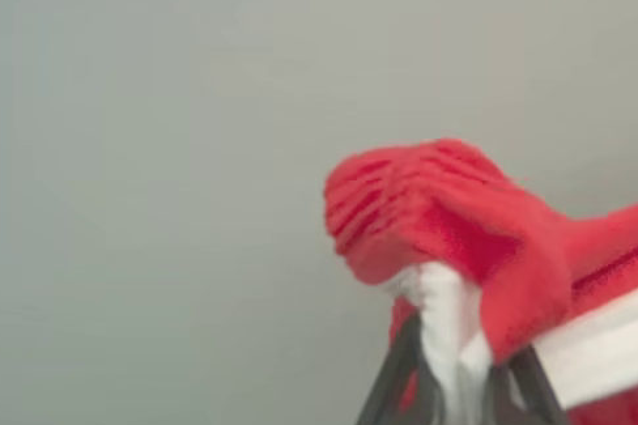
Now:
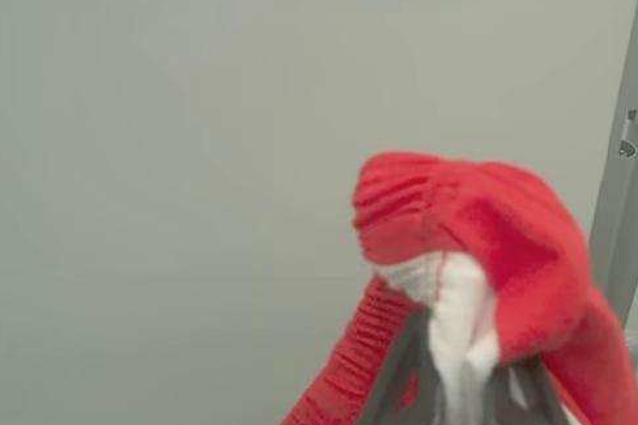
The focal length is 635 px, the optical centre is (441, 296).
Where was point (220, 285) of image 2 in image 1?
[296, 239]
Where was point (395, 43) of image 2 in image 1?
out of view
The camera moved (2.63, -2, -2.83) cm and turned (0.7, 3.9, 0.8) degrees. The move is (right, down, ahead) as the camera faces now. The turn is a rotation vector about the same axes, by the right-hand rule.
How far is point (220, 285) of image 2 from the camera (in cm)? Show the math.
Match in image 1: (296, 239)
Lens distortion: small
Corrected for the turn = (296, 239) rotated by (-0.7, -3.9, -0.8) degrees = (249, 248)
Disparity in y = 248 - 285 = -37 px
Pixels from centre = 248 - 296 = -48 px
Depth = (focal length × move down - pixels from centre × move ahead) / disparity = (635 × (-2) - (-48) × (-2.83)) / (-37) = (-1270 - 135.84) / (-37) = -1405.84 / (-37) = 38.0 cm
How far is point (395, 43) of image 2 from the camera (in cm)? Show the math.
Match in image 1: out of view, so can't triangulate
Estimated depth ≈ 32.5 cm
